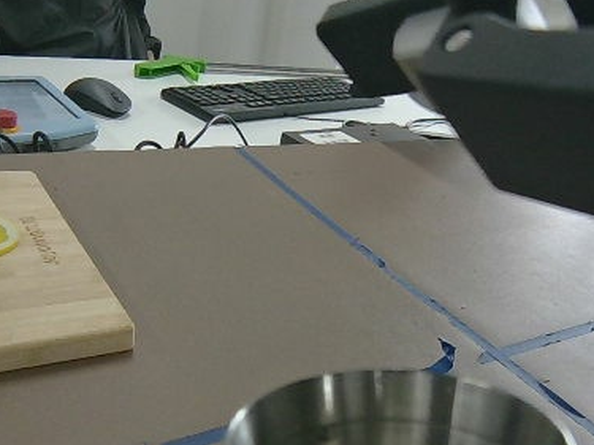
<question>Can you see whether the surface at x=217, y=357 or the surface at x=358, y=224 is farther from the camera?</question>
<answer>The surface at x=358, y=224</answer>
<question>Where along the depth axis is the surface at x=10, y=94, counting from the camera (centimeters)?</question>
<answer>104.8 centimeters</answer>
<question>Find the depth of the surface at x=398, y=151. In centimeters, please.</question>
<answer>90.7 centimeters</answer>
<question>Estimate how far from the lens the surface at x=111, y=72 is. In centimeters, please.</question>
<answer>134.4 centimeters</answer>
